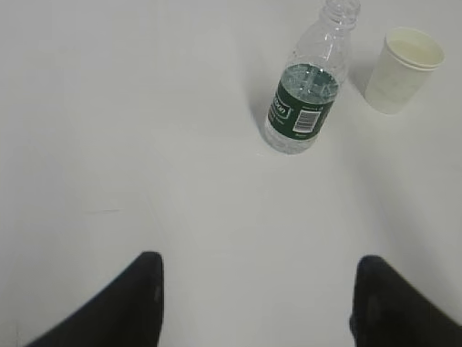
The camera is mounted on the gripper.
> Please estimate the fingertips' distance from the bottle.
I estimate 0.321 metres.
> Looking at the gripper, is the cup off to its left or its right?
The cup? right.
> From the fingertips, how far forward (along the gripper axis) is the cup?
I'd say 0.414 metres.
